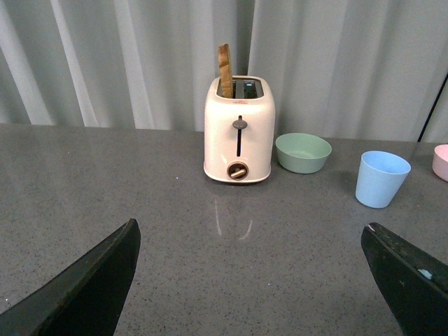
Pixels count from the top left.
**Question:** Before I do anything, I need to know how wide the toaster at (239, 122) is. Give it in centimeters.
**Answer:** Around 12.3cm.

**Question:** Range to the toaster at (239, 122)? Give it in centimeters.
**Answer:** Around 45.9cm.

